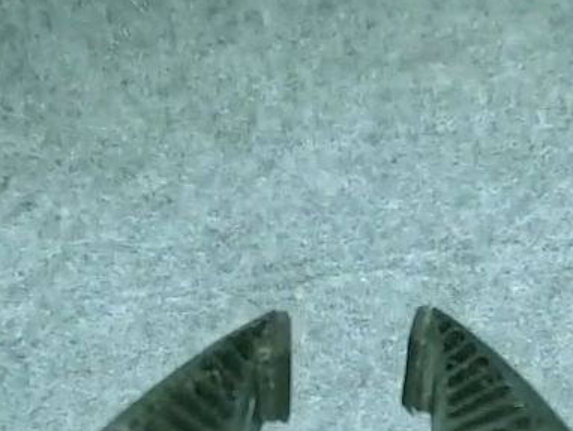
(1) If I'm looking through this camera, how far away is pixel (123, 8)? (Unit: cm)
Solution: ~26.4 cm
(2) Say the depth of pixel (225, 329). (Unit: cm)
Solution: ~26.5 cm
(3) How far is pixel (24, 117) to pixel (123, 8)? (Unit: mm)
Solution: ~56 mm
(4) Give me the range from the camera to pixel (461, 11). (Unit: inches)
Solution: ~10.1 in
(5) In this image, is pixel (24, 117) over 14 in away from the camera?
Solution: No
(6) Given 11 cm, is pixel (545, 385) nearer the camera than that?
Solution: No
